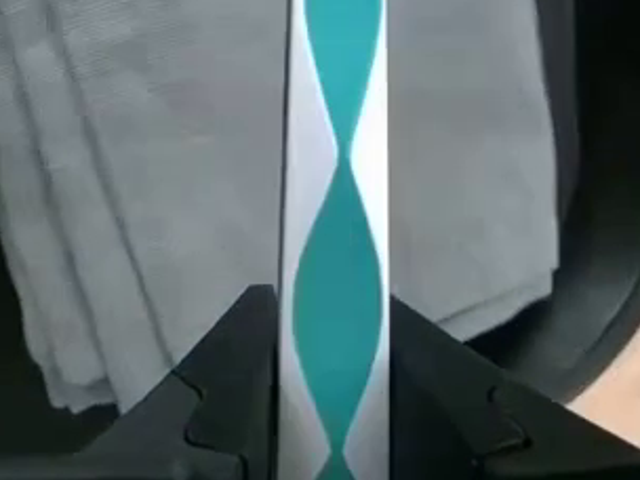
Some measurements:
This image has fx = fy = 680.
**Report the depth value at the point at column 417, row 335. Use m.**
approx. 0.09 metres

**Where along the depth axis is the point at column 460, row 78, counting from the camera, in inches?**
approx. 7 inches

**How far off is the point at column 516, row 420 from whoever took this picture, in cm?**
approx. 7 centimetres

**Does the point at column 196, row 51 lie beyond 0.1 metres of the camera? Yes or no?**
yes

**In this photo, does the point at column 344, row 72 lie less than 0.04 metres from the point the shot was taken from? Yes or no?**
no

